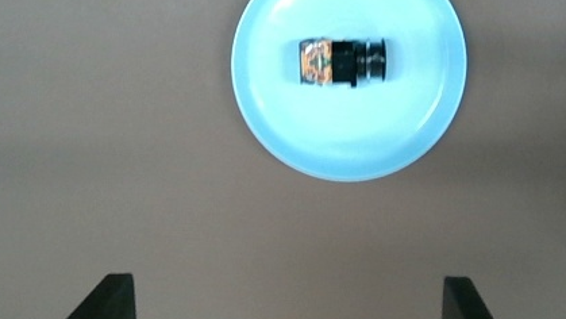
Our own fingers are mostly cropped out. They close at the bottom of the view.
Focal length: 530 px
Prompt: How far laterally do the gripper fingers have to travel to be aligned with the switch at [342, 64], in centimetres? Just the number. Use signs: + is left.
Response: -2.6

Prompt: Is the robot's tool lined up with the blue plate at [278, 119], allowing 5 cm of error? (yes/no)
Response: yes

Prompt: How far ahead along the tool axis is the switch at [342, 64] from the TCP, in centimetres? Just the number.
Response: 24.7

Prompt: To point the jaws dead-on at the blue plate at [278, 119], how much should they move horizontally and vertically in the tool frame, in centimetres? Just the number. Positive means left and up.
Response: (2.6, 2.8)

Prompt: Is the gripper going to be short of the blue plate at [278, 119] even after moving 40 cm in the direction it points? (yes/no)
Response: no

